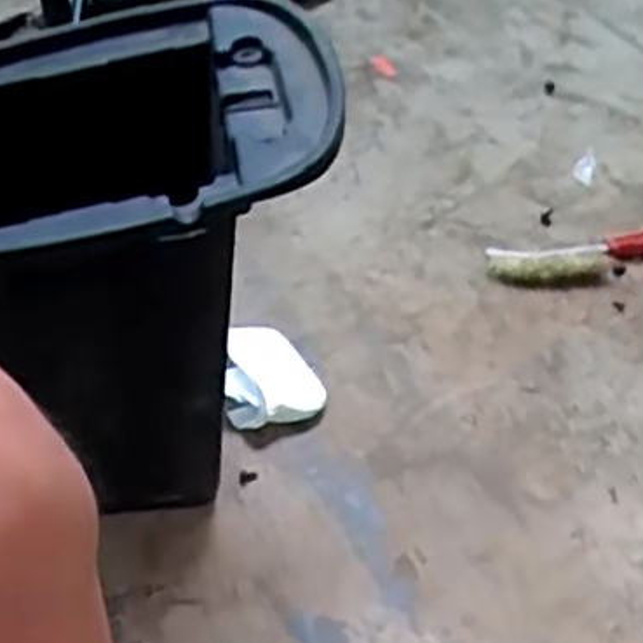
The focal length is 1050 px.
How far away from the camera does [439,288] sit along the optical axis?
105.7 centimetres

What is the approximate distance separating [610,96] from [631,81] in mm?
52

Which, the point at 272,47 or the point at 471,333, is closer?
the point at 272,47

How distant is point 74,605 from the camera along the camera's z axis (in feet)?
1.243

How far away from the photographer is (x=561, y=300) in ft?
3.459

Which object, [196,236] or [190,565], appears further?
[190,565]

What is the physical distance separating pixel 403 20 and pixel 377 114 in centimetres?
23.5

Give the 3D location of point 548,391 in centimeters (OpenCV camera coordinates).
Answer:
(21.0, 6.5, 96.6)

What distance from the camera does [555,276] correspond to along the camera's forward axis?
3.525ft

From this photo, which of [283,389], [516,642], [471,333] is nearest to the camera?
[516,642]

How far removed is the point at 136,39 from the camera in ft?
2.447

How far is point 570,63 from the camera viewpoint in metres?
1.379

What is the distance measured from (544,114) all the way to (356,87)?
0.234 meters

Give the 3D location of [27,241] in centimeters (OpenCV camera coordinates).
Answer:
(-16.7, -4.5, 59.8)

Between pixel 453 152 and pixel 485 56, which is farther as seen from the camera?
pixel 485 56

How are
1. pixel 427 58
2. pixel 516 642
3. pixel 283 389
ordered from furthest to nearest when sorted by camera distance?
1. pixel 427 58
2. pixel 283 389
3. pixel 516 642

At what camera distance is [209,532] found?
0.821m

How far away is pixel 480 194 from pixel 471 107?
16.5 centimetres

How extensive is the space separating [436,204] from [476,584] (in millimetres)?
471

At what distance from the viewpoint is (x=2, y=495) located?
31.9 centimetres

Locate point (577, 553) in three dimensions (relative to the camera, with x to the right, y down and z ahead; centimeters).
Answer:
(20.7, 18.7, 83.8)

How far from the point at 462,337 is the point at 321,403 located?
174mm

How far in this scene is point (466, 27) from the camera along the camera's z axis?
1.446m
